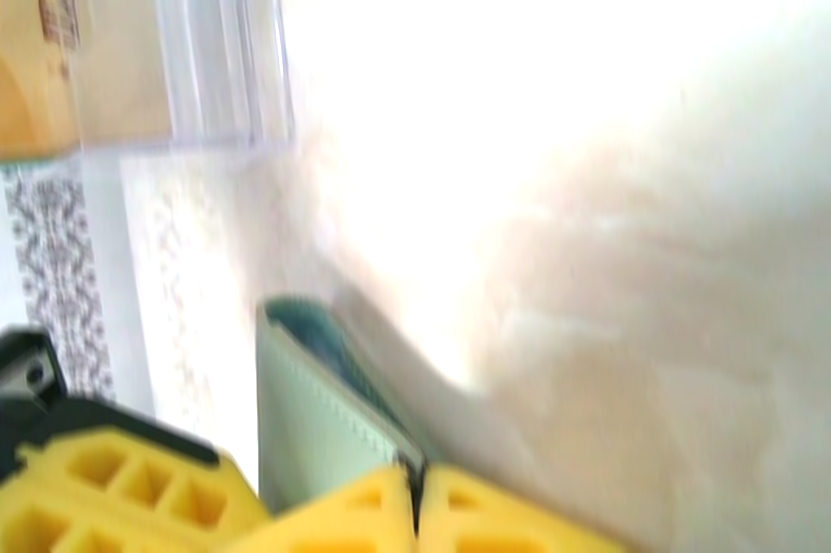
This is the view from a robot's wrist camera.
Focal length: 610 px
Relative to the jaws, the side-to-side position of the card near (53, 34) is 10.0 cm left.
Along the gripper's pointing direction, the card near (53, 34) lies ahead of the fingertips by 11.0 cm.
